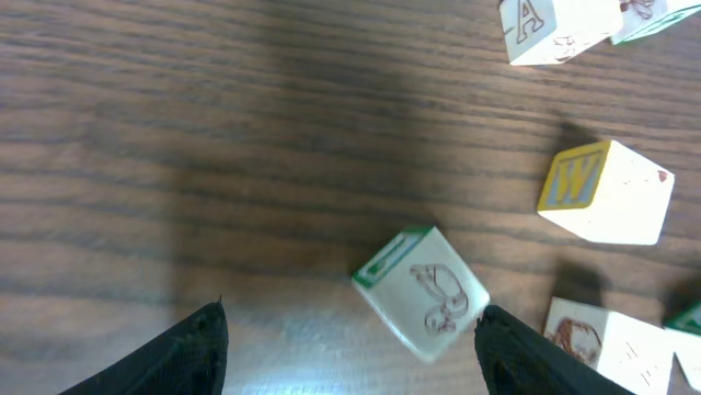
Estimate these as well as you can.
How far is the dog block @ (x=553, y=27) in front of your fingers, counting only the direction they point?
About 83 millimetres.

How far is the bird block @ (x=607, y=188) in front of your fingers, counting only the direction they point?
About 49 millimetres.

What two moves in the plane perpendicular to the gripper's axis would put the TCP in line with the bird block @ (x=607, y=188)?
96 millimetres right, 18 millimetres up.

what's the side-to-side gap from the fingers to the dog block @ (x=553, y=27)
79 millimetres right.

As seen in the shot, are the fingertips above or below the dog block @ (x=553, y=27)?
Below.

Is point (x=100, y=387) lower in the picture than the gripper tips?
Yes.

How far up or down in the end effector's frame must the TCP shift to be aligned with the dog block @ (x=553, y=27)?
71 millimetres up.

